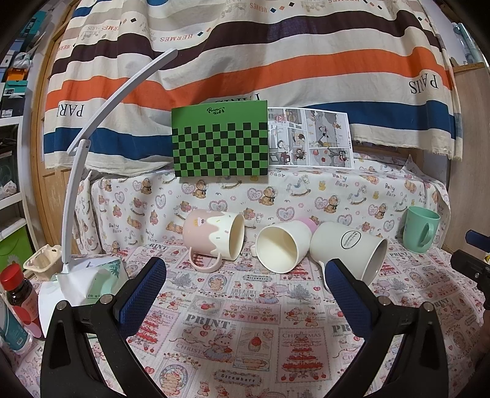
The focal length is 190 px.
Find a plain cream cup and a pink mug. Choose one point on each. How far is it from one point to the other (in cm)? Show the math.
Plain cream cup: at (282, 247), depth ≈ 30.8 cm
Pink mug: at (213, 237), depth ≈ 29.1 cm
Offset across the image ≈ 11.3 cm
Depth offset = 30.8 − 29.1 = 1.7 cm
Straight-line distance = √(offset across the image² + depth offset²) = √(11.3² + 1.7²) = 11.4 cm
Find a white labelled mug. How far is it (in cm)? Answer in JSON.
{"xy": [349, 249], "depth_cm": 22.3}
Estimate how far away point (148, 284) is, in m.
0.079
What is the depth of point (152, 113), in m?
0.352
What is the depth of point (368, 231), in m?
0.358
